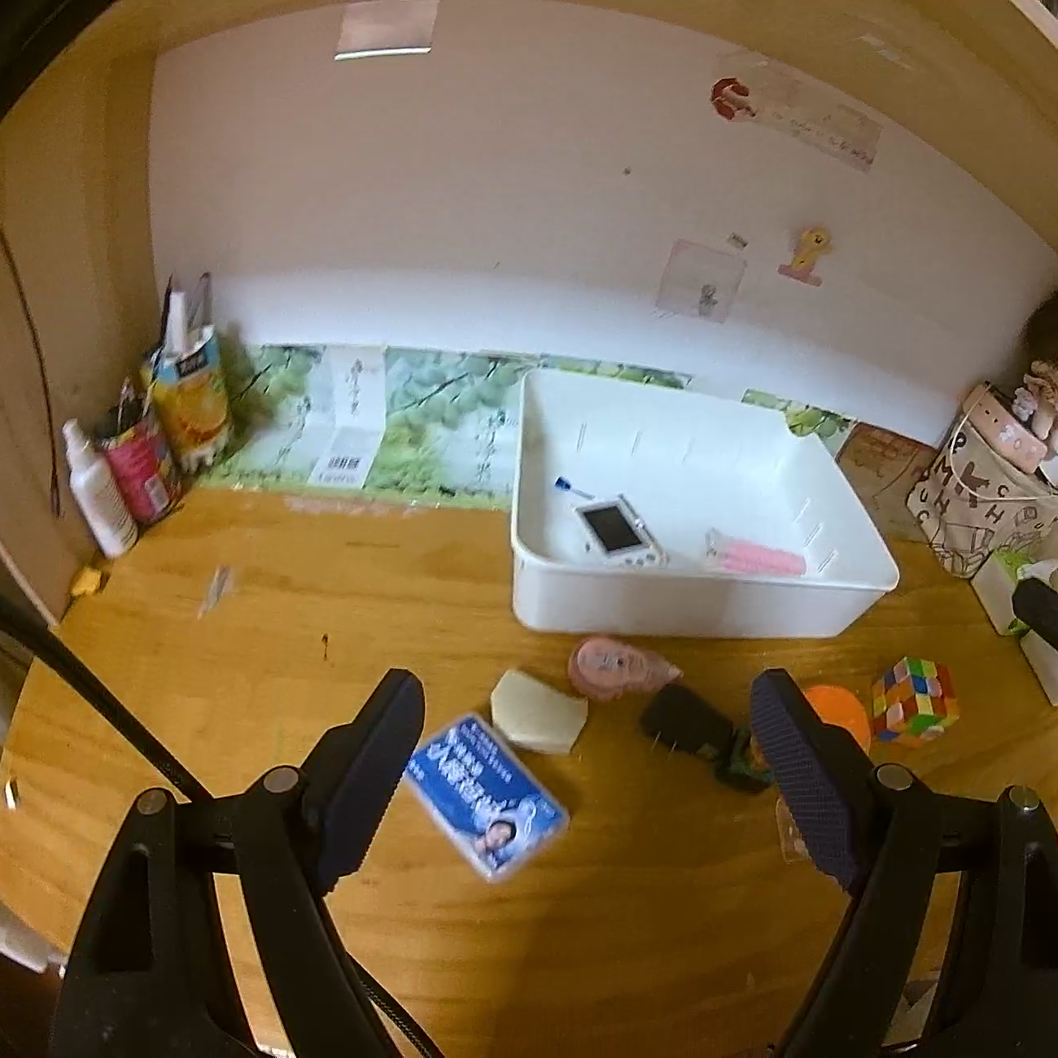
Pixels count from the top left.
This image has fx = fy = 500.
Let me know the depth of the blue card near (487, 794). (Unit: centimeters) 23.7 cm.
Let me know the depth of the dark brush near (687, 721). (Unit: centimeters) 30.0 cm.
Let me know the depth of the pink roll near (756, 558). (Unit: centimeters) 42.9 cm.
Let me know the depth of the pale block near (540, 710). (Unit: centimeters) 28.7 cm.
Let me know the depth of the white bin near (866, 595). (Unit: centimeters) 34.1 cm.
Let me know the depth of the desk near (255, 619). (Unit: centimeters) 30.7 cm.
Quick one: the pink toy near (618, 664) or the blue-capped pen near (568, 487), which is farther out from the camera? The blue-capped pen is further away.
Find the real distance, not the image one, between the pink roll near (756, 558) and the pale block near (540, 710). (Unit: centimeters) Roughly 24.5 cm in a straight line.
